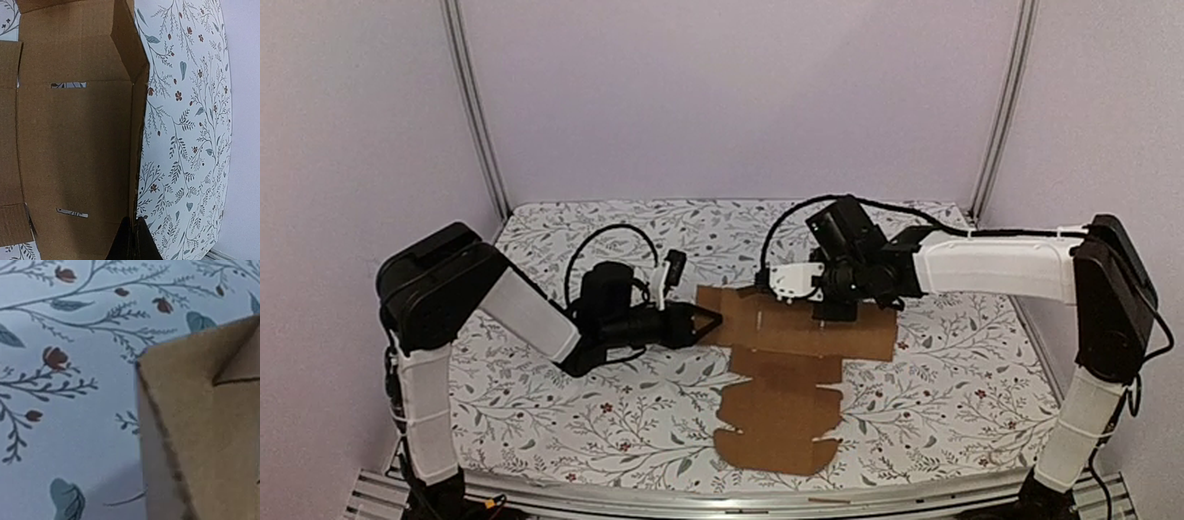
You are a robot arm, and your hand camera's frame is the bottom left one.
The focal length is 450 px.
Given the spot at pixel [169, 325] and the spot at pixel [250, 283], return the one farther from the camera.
the spot at pixel [250, 283]
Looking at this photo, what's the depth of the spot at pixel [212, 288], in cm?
27.4 centimeters
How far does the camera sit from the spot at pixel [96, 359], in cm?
20.2 centimeters
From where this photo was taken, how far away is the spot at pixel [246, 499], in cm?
15.8 centimeters
